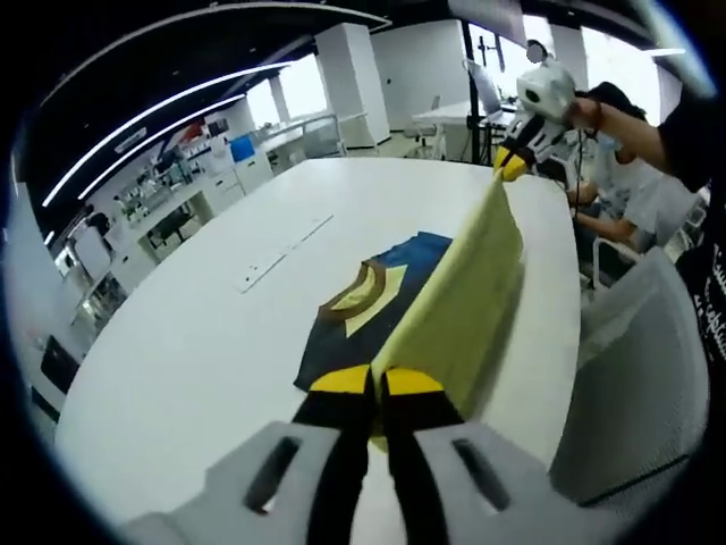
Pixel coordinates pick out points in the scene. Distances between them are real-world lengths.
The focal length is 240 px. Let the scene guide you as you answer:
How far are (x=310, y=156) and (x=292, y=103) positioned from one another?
11.584 ft

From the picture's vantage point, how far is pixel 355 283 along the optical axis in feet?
1.315

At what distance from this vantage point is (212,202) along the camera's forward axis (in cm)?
185.2

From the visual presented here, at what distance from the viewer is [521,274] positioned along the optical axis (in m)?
0.345

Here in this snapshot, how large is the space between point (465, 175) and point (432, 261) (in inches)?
16.41

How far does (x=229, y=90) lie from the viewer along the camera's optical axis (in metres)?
3.994

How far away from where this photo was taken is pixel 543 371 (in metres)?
0.222

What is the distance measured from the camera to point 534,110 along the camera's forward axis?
214mm

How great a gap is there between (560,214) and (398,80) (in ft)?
15.658

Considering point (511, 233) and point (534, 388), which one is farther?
point (511, 233)

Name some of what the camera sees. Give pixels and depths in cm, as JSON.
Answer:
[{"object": "garment", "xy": [454, 308], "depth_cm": 15.7}, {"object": "white table", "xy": [193, 341], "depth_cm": 36.7}]

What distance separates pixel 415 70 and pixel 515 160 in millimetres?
4761

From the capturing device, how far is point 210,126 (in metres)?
3.296

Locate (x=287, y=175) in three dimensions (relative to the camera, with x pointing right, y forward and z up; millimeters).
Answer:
(-405, 1021, 442)

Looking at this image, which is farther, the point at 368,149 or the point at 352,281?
the point at 368,149

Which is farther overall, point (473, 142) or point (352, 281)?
point (473, 142)

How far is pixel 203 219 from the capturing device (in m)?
2.148

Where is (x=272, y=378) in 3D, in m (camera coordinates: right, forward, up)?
(-0.143, 0.293, -0.156)
